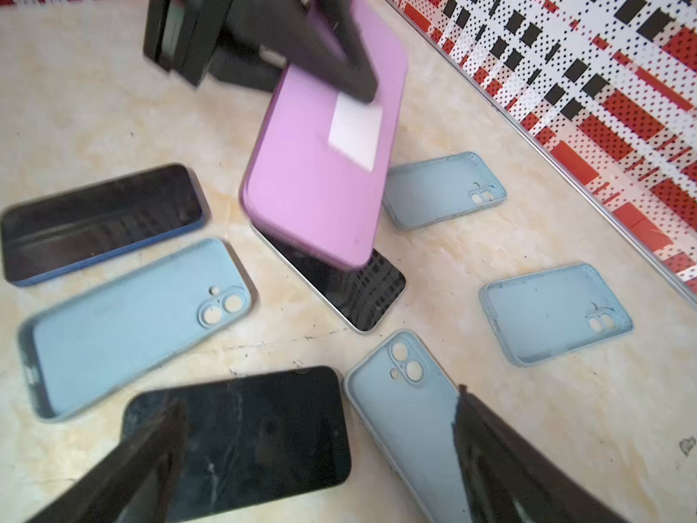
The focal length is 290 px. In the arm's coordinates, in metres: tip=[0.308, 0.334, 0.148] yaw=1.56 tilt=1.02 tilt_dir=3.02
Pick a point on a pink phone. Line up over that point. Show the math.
Pink phone: at (315, 178)
Going straight down, the gripper lands at: (283, 434)
Offset right in the picture ≈ -0.002 m
Offset up in the picture ≈ 0.091 m
Picture right, in the arm's axes = (cos(yaw), sin(yaw)) = (cos(1.56), sin(1.56)) = (0.011, 1.000)
Picture up, in the arm's axes = (-sin(yaw), cos(yaw)) = (-1.000, 0.011)
Move = offset right × picture right + offset up × picture up = -0.002 × (0.011, 1.000) + 0.091 × (-1.000, 0.011) = (-0.091, -0.001) m
New position = tip + move = (0.308, 0.334) + (-0.091, -0.001) = (0.217, 0.333) m
Length of the move = √((-0.091)² + (-0.001)²) = 0.091 m
Lined up to begin with (within 0.02 m)? 0.091 ≥ 0.02, so no
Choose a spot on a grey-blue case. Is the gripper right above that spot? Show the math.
Grey-blue case: at (91, 344)
Going straight down, the gripper lands at: (283, 434)
Offset right in the picture ≈ -0.141 m
Offset up in the picture ≈ 0.053 m
Picture right, in the arm's axes = (cos(yaw), sin(yaw)) = (cos(1.56), sin(1.56)) = (0.011, 1.000)
Picture up, in the arm's axes = (-sin(yaw), cos(yaw)) = (-1.000, 0.011)
Move = offset right × picture right + offset up × picture up = -0.141 × (0.011, 1.000) + 0.053 × (-1.000, 0.011) = (-0.055, -0.140) m
New position = tip + move = (0.308, 0.334) + (-0.055, -0.140) = (0.253, 0.194) m
Length of the move = √((-0.055)² + (-0.140)²) = 0.150 m
Lined up (within 0.02 m)? 0.150 ≥ 0.02, so no
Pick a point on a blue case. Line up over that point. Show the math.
Blue case: at (556, 311)
Going straight down, the gripper lands at: (283, 434)
Offset right in the picture ≈ 0.265 m
Offset up in the picture ≈ 0.098 m
Picture right, in the arm's axes = (cos(yaw), sin(yaw)) = (cos(1.56), sin(1.56)) = (0.011, 1.000)
Picture up, in the arm's axes = (-sin(yaw), cos(yaw)) = (-1.000, 0.011)
Move = offset right × picture right + offset up × picture up = 0.265 × (0.011, 1.000) + 0.098 × (-1.000, 0.011) = (-0.095, 0.266) m
New position = tip + move = (0.308, 0.334) + (-0.095, 0.266) = (0.213, 0.600) m
Length of the move = √((-0.095)² + 0.266²) = 0.282 m
Lined up to begin with (within 0.02 m)? 0.282 ≥ 0.02, so no
